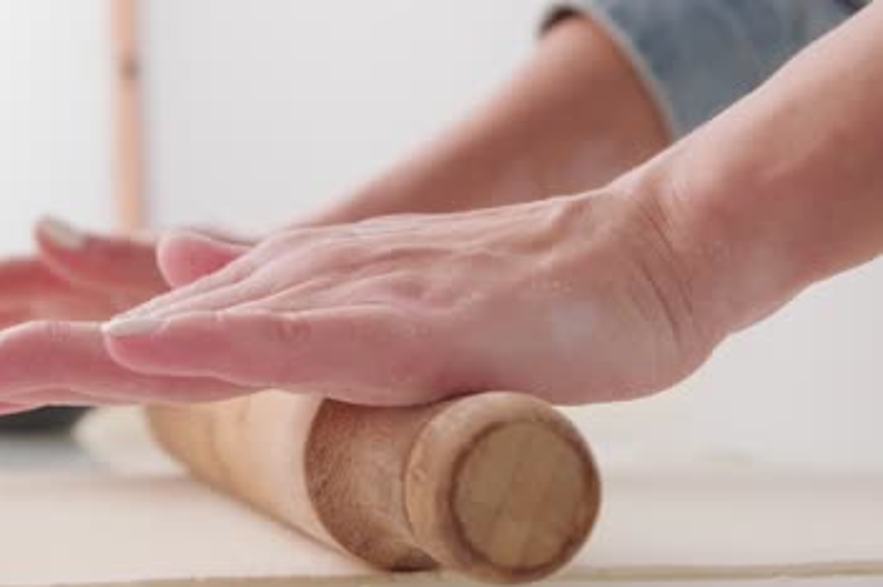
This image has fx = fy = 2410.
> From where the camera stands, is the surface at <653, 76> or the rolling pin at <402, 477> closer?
Should be the rolling pin at <402, 477>.
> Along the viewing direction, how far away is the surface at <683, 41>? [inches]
The surface at <683, 41> sits about 33.9 in away.
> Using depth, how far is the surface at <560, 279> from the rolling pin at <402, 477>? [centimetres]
Best guess: 6.6 cm.
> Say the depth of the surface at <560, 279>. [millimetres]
Roughly 613 mm.
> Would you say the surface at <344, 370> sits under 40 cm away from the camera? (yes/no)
no
